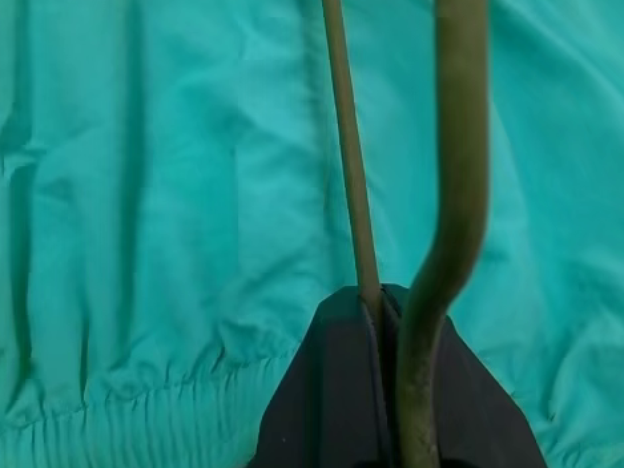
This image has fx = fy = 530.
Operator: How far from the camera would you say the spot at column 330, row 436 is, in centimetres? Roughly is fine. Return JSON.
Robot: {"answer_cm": 6}
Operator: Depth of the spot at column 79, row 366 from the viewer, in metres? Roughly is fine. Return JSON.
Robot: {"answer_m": 0.12}
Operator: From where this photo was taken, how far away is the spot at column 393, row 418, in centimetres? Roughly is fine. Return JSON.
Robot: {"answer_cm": 7}
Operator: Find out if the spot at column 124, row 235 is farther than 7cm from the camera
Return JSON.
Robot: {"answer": true}
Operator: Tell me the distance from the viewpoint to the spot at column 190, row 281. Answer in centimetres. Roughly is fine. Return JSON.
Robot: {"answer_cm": 13}
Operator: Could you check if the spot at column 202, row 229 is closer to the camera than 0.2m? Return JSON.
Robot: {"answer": true}
